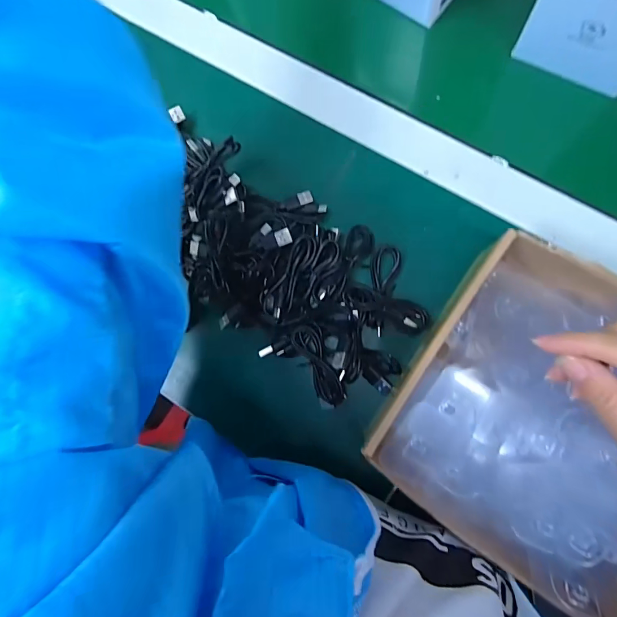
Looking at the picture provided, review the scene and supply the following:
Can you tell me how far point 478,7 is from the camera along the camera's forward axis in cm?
40.1

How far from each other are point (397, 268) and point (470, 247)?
63mm

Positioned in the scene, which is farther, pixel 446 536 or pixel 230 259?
pixel 230 259

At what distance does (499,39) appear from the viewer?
40.8 centimetres

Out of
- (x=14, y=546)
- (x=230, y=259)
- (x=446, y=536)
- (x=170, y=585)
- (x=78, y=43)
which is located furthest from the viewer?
(x=230, y=259)

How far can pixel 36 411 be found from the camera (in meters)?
0.141

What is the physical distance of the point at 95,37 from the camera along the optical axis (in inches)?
6.95

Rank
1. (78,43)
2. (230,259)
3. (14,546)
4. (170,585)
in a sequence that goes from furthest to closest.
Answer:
(230,259) > (78,43) > (170,585) > (14,546)

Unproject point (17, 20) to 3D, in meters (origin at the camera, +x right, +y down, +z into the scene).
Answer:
(-0.113, -0.112, 0.155)

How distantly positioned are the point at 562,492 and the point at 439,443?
0.276 feet

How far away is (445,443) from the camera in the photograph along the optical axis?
0.924 feet

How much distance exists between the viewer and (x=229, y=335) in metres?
0.366

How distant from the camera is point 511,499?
10.75 inches

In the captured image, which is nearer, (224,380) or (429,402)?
(429,402)

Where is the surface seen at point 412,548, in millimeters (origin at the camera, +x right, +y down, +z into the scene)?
(67, 155, 258)

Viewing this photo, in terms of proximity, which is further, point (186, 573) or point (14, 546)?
point (186, 573)

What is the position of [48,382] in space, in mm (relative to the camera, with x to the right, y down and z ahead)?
(-96, 28, 148)

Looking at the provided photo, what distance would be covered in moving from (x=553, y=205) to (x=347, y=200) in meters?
0.174

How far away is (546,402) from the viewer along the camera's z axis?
286 millimetres

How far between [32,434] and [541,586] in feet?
1.016

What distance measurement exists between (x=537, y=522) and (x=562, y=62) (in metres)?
0.358

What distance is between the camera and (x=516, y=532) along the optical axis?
0.880 ft

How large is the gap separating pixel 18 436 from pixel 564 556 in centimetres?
31.3
